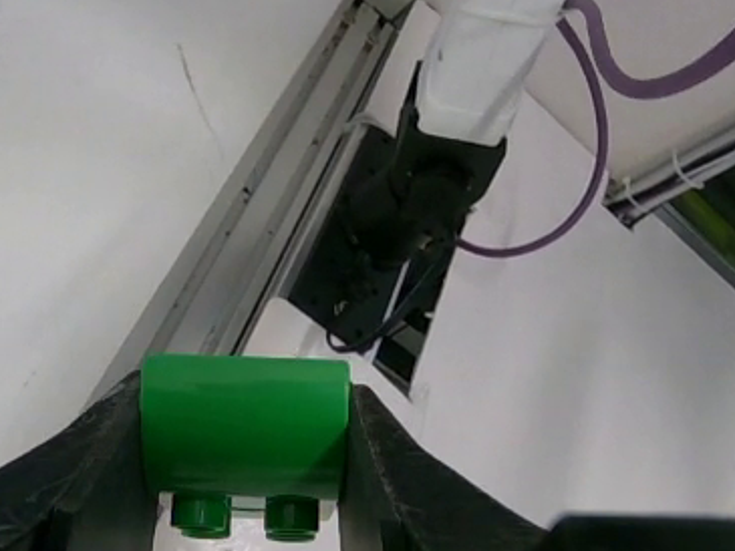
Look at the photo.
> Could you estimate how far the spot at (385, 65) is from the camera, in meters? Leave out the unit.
0.710
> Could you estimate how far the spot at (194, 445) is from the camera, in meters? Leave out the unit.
0.122
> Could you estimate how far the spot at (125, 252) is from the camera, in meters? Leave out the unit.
0.480
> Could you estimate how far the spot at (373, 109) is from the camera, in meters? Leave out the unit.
0.675
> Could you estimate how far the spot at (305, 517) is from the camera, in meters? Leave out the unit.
0.133
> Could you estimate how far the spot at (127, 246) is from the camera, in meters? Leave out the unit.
0.483
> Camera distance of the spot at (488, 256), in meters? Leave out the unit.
0.701
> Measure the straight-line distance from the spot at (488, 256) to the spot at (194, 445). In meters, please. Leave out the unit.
0.595
